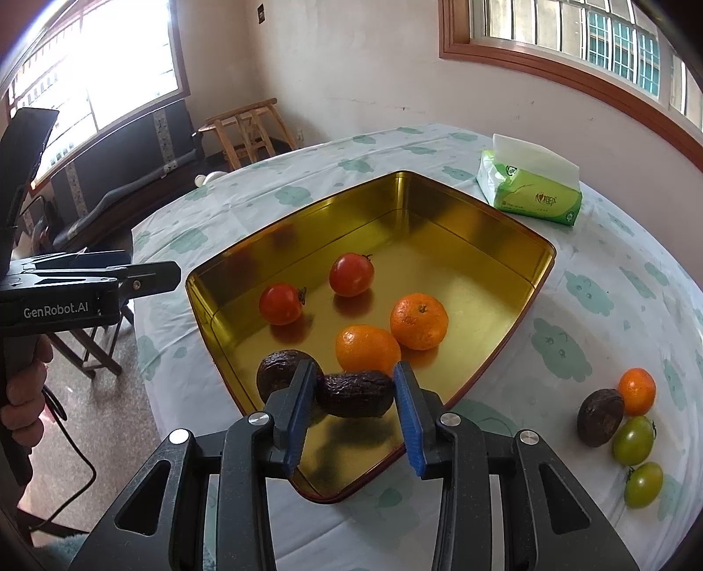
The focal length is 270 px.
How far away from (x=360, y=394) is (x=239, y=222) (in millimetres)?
277

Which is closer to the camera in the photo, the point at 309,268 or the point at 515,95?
the point at 309,268

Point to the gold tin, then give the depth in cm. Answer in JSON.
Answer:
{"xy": [505, 232], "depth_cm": 20.3}

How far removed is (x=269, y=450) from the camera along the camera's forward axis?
6.7 centimetres

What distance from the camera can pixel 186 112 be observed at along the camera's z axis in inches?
65.45

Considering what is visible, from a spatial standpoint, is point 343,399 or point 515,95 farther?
point 515,95

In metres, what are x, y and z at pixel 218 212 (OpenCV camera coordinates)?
(-0.184, -0.117, 0.325)

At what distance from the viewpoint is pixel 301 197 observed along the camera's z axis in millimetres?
328

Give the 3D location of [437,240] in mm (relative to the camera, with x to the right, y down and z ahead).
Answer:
(83, -57, 253)

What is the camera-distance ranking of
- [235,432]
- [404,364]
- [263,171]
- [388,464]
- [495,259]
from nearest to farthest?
[235,432]
[388,464]
[404,364]
[495,259]
[263,171]

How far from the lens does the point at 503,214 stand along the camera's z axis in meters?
0.197

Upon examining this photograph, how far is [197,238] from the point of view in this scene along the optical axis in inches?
11.38

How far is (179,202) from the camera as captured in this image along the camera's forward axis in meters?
0.371

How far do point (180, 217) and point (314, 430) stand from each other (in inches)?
14.20

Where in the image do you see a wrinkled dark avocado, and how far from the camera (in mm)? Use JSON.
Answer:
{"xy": [355, 393], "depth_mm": 105}

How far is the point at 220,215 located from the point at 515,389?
0.372 m

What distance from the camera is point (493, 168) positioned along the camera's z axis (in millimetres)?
276

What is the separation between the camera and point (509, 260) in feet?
0.706

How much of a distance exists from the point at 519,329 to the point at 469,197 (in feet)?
0.401
